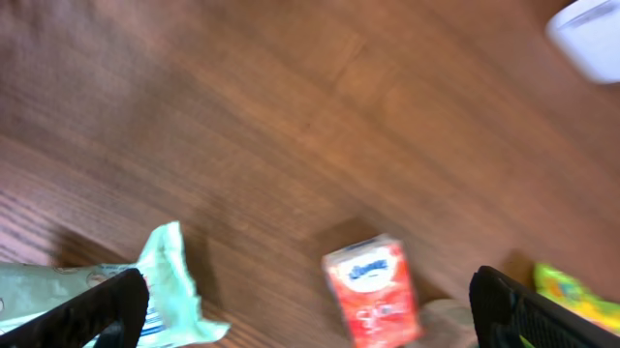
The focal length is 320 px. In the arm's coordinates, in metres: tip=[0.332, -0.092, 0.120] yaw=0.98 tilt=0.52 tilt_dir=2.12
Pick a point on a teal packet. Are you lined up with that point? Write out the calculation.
Teal packet: pixel (167, 327)
Where the gripper would land: (265, 222)
Error right in the picture ≈ -0.064 m
Error up in the picture ≈ -0.064 m
Picture right, in the arm's axes = (cos(yaw), sin(yaw)) = (cos(0.98), sin(0.98)) = (0.557, 0.830)
Picture up, in the arm's axes = (-sin(yaw), cos(yaw)) = (-0.830, 0.557)
Move = error right * picture right + error up * picture up = -0.064 * (0.557, 0.830) + (-0.064) * (-0.830, 0.557) = (0.017, -0.089) m
Target = tip + move = (0.332, -0.092) + (0.017, -0.089) = (0.349, -0.181) m
Distance to move = sqrt(0.017^2 + (-0.089)^2) = 0.091 m
Lined up (within 0.02 m)? 0.091 >= 0.02, so no
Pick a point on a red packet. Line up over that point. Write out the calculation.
Red packet: pixel (366, 270)
Where the gripper would land: (265, 222)
Error right in the picture ≈ 0.066 m
Error up in the picture ≈ -0.030 m
Picture right, in the arm's axes = (cos(yaw), sin(yaw)) = (cos(0.98), sin(0.98)) = (0.557, 0.830)
Picture up, in the arm's axes = (-sin(yaw), cos(yaw)) = (-0.830, 0.557)
Move = error right * picture right + error up * picture up = 0.066 * (0.557, 0.830) + (-0.030) * (-0.830, 0.557) = (0.062, 0.038) m
Target = tip + move = (0.332, -0.092) + (0.062, 0.038) = (0.394, -0.054) m
Distance to move = sqrt(0.062^2 + 0.038^2) = 0.073 m
Lined up before the move (within 0.02 m)? 0.073 >= 0.02, so no
